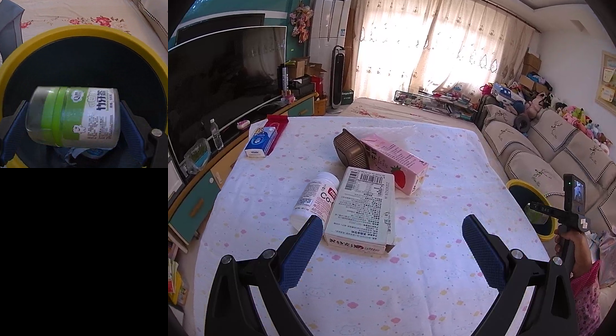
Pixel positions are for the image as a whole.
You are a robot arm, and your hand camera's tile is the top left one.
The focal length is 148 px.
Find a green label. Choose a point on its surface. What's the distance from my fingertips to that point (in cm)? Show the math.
Where the fingertips would meet: pixel (74, 106), depth ≈ 12.9 cm
Green label: pixel (74, 116), depth ≈ 9.6 cm
Ahead = object depth - fingertip depth = 9.6 - 12.9 = -3.3 cm
Right of the fingertips ≈ 0.0 cm
Down from the fingertips ≈ -0.2 cm
Straight-line distance = √(ahead² + right² + down²) = √((-3.3)² + 0.0² + (-0.2)²) = 3.3 cm
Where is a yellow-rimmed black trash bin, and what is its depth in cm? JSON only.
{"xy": [84, 36], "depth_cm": 22.4}
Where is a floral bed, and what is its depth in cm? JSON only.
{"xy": [65, 0], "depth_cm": 123.7}
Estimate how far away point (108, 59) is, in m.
0.239
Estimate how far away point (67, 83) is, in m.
0.285
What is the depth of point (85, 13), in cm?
109.1
